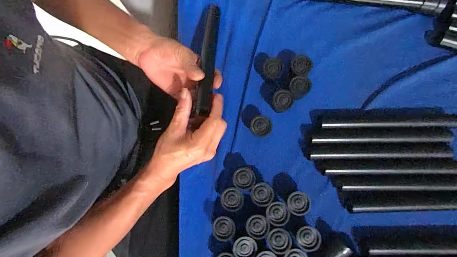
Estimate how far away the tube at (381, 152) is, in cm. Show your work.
Endpoints: (309, 152), (451, 149)
Real size ≈ 23.1 cm
Size in the image = √((451 − 309)² + (152 − 149)²) = 142 px
Focal length ≈ 210 px
Distance from the camera = focal length × real size / size in the image = 210 × 23.1 / 142 = 34.2 cm
